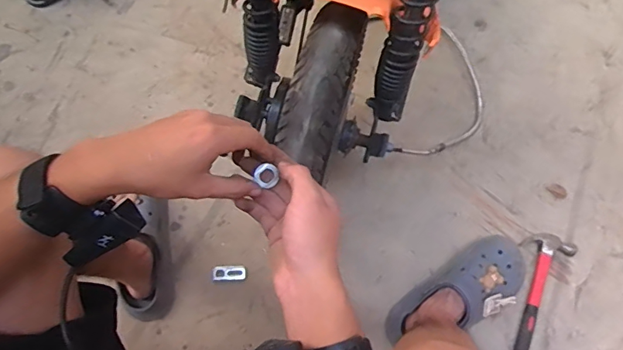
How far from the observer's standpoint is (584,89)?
97.1cm

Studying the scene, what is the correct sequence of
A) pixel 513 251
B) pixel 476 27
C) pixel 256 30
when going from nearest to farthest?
1. pixel 256 30
2. pixel 513 251
3. pixel 476 27

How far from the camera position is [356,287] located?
2.748 feet

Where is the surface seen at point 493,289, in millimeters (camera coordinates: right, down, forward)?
(306, 192, 769)

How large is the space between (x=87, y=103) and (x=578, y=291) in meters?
0.99

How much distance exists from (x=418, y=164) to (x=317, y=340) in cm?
60.2

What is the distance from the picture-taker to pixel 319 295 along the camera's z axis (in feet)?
1.21

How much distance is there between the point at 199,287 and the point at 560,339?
65.5 centimetres

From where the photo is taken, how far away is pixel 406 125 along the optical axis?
94.6cm

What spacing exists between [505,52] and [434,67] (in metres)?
0.15

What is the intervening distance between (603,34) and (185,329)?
105.3 cm

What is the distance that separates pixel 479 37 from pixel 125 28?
74.0 centimetres

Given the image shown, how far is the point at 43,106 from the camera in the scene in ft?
2.89

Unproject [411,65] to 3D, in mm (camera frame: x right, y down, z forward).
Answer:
(129, -141, 591)

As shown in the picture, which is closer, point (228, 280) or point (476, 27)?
point (228, 280)

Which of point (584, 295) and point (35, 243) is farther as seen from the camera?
point (584, 295)

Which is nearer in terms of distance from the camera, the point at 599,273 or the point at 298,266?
the point at 298,266

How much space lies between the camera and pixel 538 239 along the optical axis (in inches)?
34.00

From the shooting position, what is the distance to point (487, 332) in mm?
843

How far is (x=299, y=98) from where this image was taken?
0.54 m

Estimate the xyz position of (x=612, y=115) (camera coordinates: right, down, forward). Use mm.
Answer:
(627, -125, 958)

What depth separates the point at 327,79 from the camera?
0.53m

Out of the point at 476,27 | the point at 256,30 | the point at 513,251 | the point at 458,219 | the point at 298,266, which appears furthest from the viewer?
the point at 476,27
